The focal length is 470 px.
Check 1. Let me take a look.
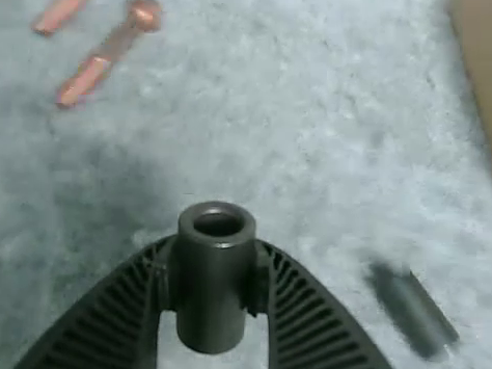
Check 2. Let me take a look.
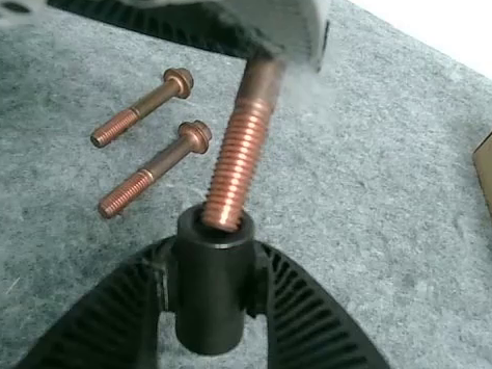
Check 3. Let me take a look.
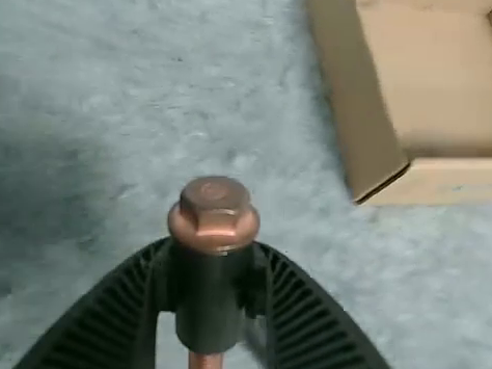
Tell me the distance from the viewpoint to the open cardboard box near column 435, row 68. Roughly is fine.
about 12 inches
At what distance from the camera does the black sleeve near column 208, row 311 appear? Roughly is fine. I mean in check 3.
about 4 inches
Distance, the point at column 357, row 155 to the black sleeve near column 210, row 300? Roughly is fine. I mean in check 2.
about 8 inches
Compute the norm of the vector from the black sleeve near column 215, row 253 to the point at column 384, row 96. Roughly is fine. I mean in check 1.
about 7 inches
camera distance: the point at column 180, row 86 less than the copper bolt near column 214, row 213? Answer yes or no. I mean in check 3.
no
